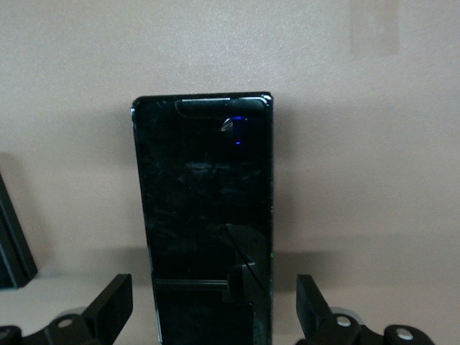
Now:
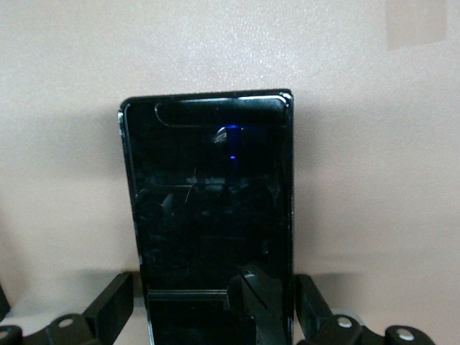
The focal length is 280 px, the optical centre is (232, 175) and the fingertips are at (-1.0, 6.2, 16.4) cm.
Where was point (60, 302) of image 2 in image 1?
[79, 267]
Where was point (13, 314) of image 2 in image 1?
[40, 276]
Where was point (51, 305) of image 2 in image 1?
[72, 269]
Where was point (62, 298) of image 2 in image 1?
[81, 264]
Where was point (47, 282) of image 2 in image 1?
[69, 250]
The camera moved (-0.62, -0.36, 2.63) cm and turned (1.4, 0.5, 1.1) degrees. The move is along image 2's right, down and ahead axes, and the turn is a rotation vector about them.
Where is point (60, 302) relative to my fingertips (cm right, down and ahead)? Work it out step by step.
Match in image 1: (79, 267)
Lens distortion: small
With the camera's turn undone = (79, 267) rotated by (-1.4, -0.5, -1.1) degrees = (76, 278)
Disparity in y = 278 - 302 = -24 px
Pixels from centre = 278 - 175 = 103 px
Depth = (focal length * move down - pixels from centre * move ahead) / disparity = (280 * (-0.36) - 103 * 2.63) / (-24) = (-100.8 - 270.89) / (-24) = -371.69 / (-24) = 15.5 cm
Right of the camera = (x - centre x) * depth / focal length = (60 - 232) * 15.5 / 280 = -9.5 cm
Down from the camera = (y - centre y) * depth / focal length = (302 - 175) * 15.5 / 280 = 7.0 cm
Offset = (right, down, depth) - fingertips = (-9.5, 7.0, 15.5) - (-1.0, 6.2, 16.4) = (-8.5, 0.8, -0.9) cm
Between the fingers? no
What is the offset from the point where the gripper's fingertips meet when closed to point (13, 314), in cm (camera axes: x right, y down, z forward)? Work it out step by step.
Match in image 1: (40, 276)
Lens distortion: small
With the camera's turn undone = (40, 276) rotated by (-1.4, -0.5, -1.1) degrees = (37, 288)
Disparity in y = 288 - 314 = -26 px
Pixels from centre = 288 - 175 = 113 px
Depth = (focal length * move down - pixels from centre * move ahead) / disparity = (280 * (-0.36) - 113 * 2.63) / (-26) = (-100.8 - 297.19) / (-26) = -397.99 / (-26) = 15.3 cm
Right of the camera: about -12.1 cm
Down from the camera: about 7.7 cm
Offset = (right, down, depth) - fingertips = (-12.1, 7.7, 15.3) - (-1.0, 6.2, 16.4) = (-11.1, 1.5, -1.1) cm
Between the fingers? no
